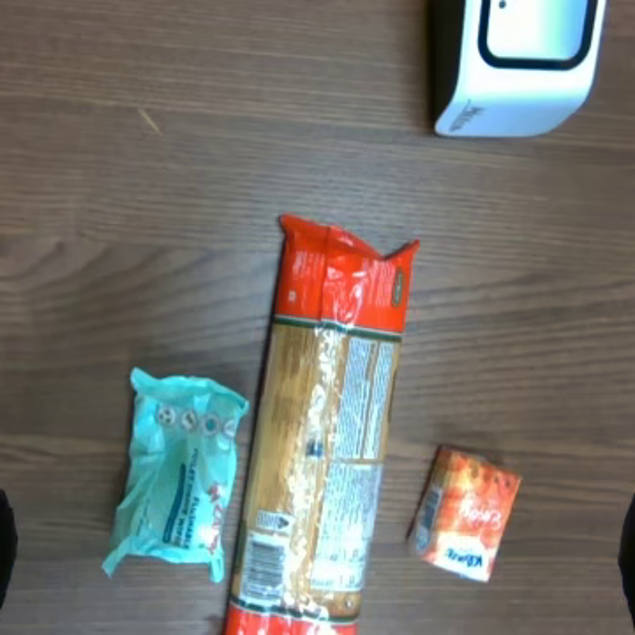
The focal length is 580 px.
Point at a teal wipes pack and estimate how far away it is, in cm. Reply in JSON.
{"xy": [191, 411], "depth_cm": 35.5}
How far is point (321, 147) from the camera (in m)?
0.39
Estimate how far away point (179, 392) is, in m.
0.36
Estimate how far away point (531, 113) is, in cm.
36.7
